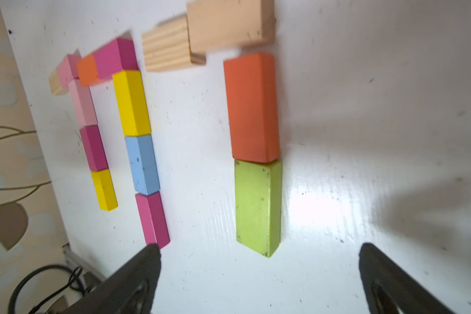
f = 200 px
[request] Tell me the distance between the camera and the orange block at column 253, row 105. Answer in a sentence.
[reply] The depth is 121 mm.
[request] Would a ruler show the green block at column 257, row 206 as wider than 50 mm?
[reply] No
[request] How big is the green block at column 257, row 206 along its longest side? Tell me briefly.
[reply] around 61 mm
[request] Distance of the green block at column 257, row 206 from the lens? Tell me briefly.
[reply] About 134 mm.
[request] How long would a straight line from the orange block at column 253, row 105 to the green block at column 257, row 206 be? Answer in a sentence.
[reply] They're about 62 mm apart.
